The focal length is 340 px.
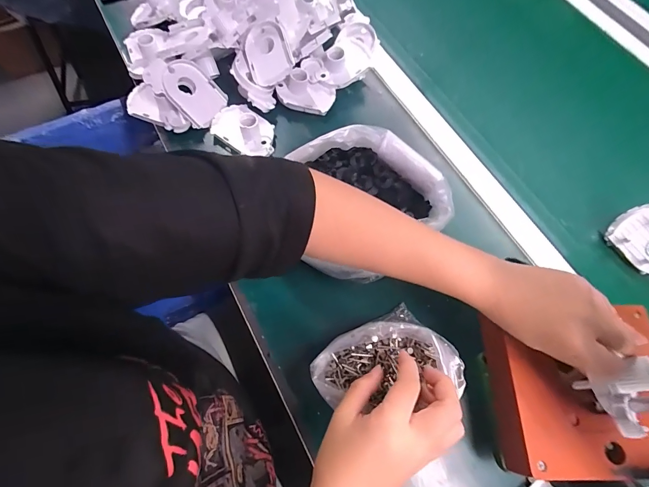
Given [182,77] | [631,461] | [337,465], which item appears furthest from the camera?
[182,77]

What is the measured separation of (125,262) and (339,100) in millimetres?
427

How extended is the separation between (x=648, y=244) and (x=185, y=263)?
525mm

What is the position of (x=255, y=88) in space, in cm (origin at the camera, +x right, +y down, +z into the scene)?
(-9.8, -21.9, 50.5)

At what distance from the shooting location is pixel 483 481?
0.326 meters

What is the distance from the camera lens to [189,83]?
0.486 meters

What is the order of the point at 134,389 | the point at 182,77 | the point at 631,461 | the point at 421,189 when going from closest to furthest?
the point at 134,389, the point at 631,461, the point at 421,189, the point at 182,77

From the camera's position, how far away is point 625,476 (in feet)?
0.889

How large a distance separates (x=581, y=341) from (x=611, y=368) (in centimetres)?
3.0

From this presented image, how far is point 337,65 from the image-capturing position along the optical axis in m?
0.527

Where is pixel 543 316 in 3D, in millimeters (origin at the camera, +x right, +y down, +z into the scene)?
(170, 57, 263)

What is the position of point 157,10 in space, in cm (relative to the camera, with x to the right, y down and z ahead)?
(-24.9, -34.7, 53.8)

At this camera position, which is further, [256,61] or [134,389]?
[256,61]

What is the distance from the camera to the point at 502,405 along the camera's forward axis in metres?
0.340

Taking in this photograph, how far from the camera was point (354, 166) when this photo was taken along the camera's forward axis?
0.405 metres

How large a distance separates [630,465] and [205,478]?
35.6 centimetres

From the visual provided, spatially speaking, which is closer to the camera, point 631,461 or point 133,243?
point 133,243

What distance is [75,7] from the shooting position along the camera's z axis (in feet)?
3.131

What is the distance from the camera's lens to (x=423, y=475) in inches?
12.71

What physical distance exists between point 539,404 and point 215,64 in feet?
1.930

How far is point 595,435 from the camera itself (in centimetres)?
28.4

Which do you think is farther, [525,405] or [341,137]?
[341,137]

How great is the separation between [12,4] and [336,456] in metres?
1.368
